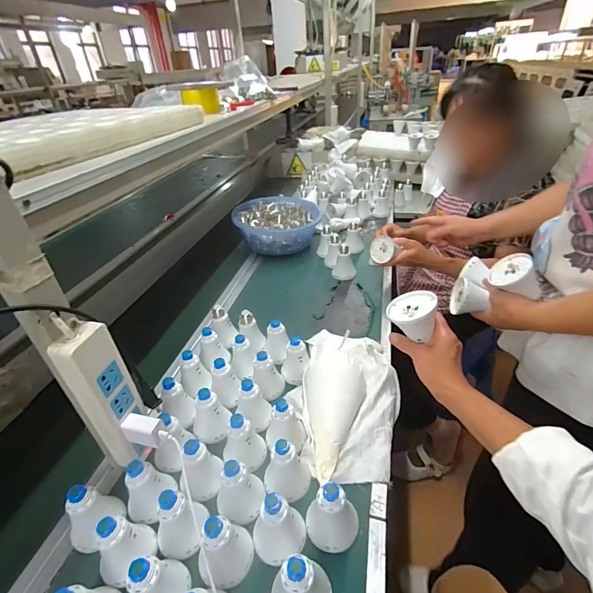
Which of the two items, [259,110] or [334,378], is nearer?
[334,378]

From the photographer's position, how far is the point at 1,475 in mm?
587

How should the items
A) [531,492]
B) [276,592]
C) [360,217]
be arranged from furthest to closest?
[360,217] → [276,592] → [531,492]

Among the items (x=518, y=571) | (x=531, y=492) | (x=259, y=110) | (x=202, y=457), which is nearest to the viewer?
(x=531, y=492)

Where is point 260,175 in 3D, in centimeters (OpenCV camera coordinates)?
(-18.1, -59.8, 173.3)

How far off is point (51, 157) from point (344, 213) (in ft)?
3.018

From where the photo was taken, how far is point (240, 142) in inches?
89.71

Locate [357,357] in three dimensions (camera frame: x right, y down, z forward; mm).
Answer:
(112, 112, 641)

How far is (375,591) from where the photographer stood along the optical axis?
15.27 inches

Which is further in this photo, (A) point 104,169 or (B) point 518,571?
(B) point 518,571

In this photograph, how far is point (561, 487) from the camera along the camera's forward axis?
0.301 meters

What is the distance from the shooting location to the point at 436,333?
463mm

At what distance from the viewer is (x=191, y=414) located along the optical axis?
0.593 metres

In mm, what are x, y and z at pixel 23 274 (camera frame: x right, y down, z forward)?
(-269, -22, 345)

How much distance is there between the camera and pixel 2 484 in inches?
23.05

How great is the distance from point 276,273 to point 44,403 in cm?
59.6

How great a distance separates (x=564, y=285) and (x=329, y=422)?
41.1 cm

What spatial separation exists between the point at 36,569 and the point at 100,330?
31.3cm

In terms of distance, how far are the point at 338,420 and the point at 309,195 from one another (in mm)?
934

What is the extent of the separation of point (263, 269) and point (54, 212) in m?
0.631

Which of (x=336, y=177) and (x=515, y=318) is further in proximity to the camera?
(x=336, y=177)

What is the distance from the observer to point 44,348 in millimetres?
377

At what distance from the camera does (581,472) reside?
29.7 cm
